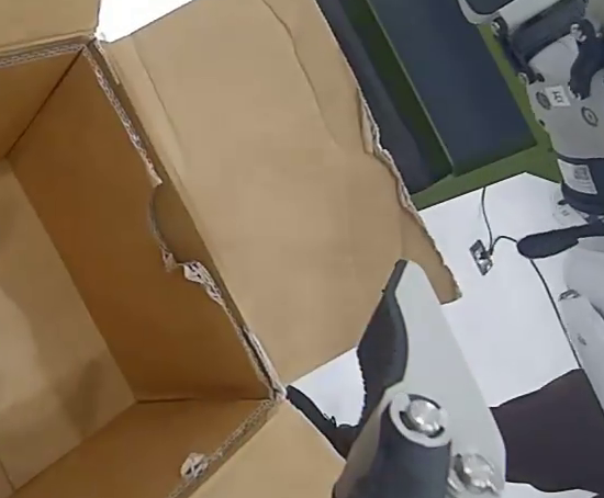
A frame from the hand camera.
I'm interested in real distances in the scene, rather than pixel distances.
What is the Euclidean distance between the spot at x=96, y=12 and the spot at x=76, y=69? Tell me briefly.
Answer:
About 0.04m.
What is the Euclidean distance between the spot at x=6, y=179 and the spot at x=214, y=382? Tell me briefly.
Answer:
About 0.22m.
What is the Euclidean distance between the spot at x=96, y=215 and the spot at x=246, y=197? Tell me briefly.
Answer:
About 0.10m.
Work out how far the spot at x=96, y=215 is from the camera's viewpoint. Tell me briefly.
Answer:
Estimated at 0.33m.
From the camera, how far is the spot at x=96, y=12? Tell me briefly.
Answer:
Looks like 0.26m.
What distance separates the spot at x=6, y=179 from the camera? Tell me briefly.
Answer:
Somewhere near 0.36m.
What's the distance to the spot at x=214, y=382 from the camera position? Tell me briefly.
Answer:
I'd estimate 0.34m.
Which is nearest the camera out of the spot at x=76, y=69 and the spot at x=145, y=355? Tell me briefly.
Answer:
Should be the spot at x=76, y=69.
